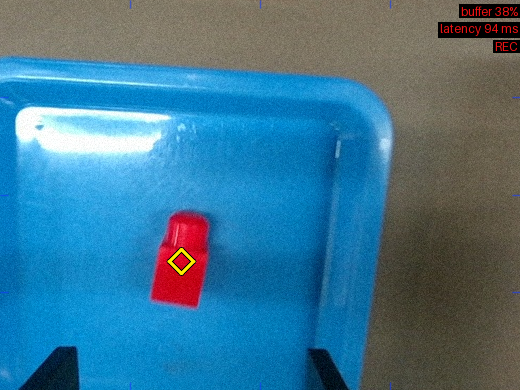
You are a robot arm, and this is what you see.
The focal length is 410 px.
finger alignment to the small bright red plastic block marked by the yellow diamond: left: 12 mm, up: 28 mm
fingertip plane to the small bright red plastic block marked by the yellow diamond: 98 mm
